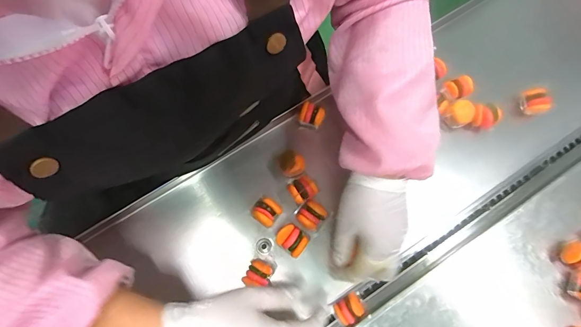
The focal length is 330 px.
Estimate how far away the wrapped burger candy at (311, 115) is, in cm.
45.2
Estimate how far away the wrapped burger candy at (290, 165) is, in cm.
42.6
